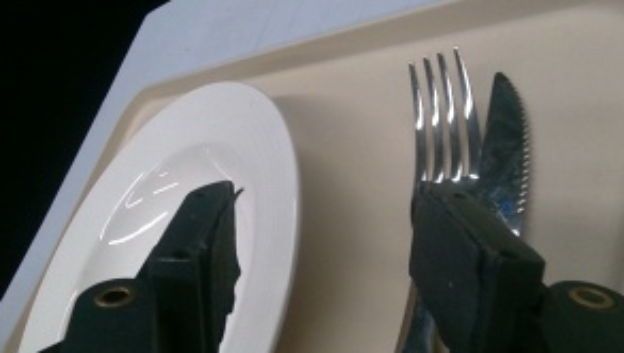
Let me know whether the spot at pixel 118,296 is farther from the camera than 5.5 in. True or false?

False.

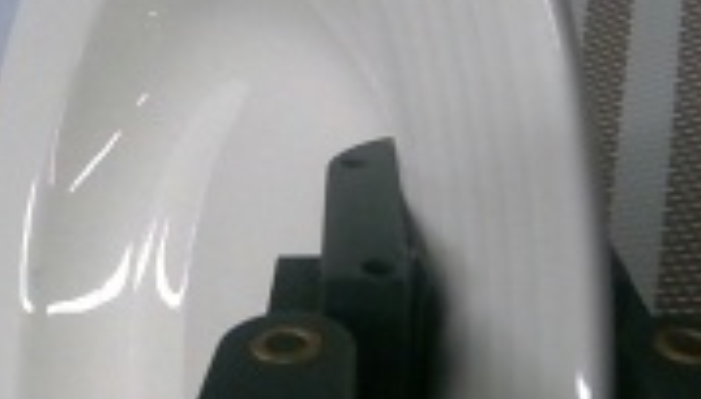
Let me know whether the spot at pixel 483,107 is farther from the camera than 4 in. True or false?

False.

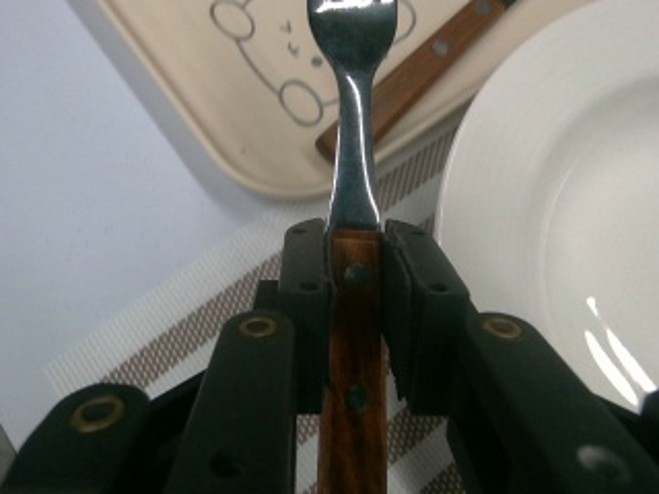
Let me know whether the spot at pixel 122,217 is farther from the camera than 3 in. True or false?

True.

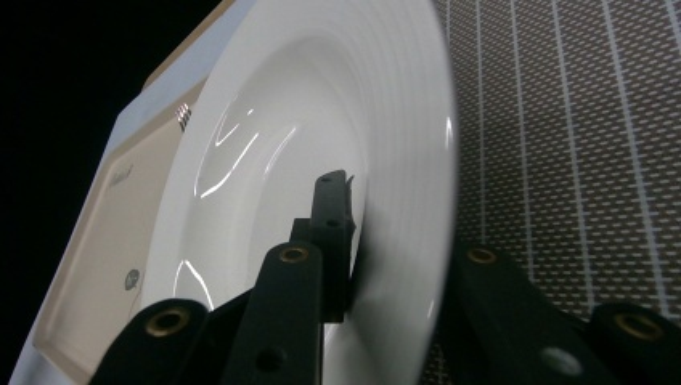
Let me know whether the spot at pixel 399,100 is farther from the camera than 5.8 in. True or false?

False.

